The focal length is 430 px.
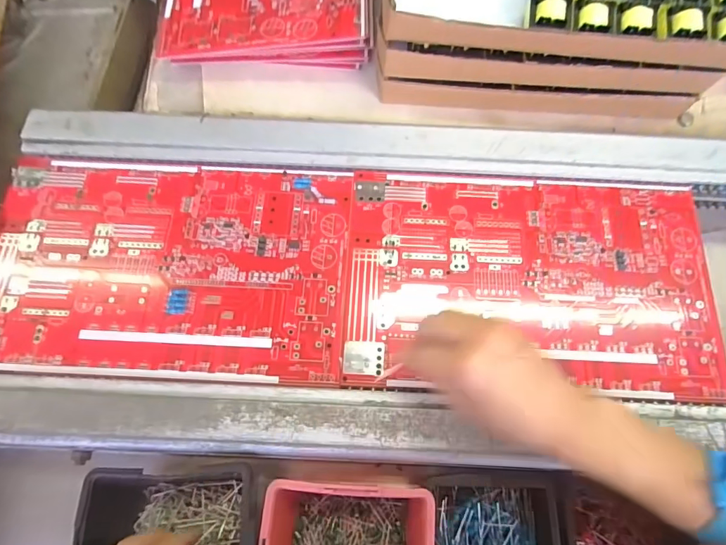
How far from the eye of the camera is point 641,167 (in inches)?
15.46

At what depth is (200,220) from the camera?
0.397 m

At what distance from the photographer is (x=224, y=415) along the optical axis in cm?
33.0

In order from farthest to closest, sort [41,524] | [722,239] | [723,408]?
[722,239], [41,524], [723,408]

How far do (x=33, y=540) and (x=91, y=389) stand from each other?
0.507ft

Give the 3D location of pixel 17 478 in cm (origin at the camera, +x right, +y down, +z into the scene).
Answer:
(-29.8, 17.7, 38.1)

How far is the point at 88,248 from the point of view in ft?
1.285

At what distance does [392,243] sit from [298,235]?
0.085 m

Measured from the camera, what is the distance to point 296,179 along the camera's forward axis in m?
0.408

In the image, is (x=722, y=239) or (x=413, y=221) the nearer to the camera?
(x=413, y=221)

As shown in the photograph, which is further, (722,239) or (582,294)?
(722,239)

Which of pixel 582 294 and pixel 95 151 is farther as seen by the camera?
pixel 95 151

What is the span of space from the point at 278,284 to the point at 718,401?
37.3 centimetres

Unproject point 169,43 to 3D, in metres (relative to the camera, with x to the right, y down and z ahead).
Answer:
(-0.182, -0.215, 0.414)

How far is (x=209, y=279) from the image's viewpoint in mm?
377

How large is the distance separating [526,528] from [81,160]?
500 mm

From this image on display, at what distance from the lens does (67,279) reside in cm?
38.3

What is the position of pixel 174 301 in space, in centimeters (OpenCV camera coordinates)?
(-16.0, 2.5, 37.1)

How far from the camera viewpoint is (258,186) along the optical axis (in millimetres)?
409

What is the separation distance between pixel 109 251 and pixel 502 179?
365mm

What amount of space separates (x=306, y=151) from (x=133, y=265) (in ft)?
0.608

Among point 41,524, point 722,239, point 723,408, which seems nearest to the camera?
point 723,408

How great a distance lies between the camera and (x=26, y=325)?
0.368m
